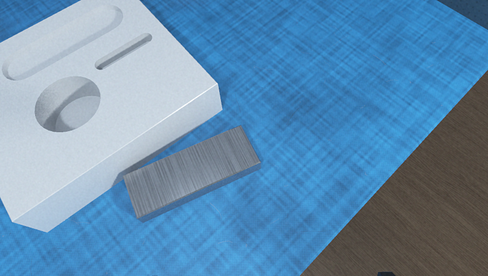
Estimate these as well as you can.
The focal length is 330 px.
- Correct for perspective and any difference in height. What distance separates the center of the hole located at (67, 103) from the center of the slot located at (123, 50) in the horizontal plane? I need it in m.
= 0.058
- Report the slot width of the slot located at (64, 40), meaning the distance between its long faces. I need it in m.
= 0.031
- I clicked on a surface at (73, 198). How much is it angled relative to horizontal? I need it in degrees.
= 90
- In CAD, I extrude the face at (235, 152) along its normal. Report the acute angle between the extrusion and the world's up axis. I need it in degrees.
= 0
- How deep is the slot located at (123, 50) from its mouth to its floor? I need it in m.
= 0.010
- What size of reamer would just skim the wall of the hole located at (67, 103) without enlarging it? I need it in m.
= 0.048
